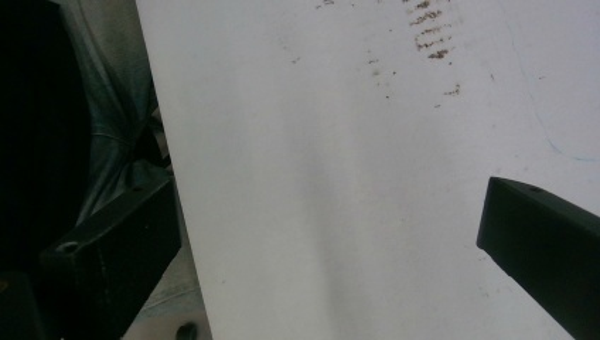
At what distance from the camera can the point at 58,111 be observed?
0.342m

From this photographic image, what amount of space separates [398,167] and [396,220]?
0.042 metres

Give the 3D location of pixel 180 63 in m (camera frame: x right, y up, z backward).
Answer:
(-0.102, 0.091, -0.262)

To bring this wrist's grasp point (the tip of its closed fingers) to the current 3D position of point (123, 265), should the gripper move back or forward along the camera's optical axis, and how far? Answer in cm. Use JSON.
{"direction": "back", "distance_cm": 4.4}

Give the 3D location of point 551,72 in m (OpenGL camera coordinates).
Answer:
(0.205, 0.079, -0.248)

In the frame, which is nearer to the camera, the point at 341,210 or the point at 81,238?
the point at 81,238

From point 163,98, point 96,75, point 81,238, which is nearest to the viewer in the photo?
point 81,238

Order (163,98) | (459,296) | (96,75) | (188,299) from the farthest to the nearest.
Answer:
(96,75), (188,299), (163,98), (459,296)

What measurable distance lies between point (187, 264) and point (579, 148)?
0.368m

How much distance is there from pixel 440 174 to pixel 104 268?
0.785 feet

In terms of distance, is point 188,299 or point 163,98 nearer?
point 163,98

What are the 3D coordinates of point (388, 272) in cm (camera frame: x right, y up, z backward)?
(7.0, -8.1, -24.1)

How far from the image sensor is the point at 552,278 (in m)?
0.073

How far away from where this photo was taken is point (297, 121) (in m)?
0.254

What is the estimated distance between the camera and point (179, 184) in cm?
25.3

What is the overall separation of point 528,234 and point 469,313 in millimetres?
198

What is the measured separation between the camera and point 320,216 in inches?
9.73

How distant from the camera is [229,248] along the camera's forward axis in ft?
0.814

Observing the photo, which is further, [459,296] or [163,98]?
[163,98]

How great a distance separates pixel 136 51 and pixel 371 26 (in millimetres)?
316

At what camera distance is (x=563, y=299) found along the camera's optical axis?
7.0cm

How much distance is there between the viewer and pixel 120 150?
403mm

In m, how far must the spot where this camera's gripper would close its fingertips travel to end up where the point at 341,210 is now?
0.139

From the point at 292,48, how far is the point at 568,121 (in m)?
0.231

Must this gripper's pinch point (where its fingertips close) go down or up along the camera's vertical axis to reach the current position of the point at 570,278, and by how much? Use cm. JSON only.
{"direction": "down", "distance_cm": 1.8}

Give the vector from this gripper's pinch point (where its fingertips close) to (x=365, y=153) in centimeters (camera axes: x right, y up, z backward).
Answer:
(4.5, 1.9, -13.7)

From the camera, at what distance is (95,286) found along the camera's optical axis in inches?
2.37
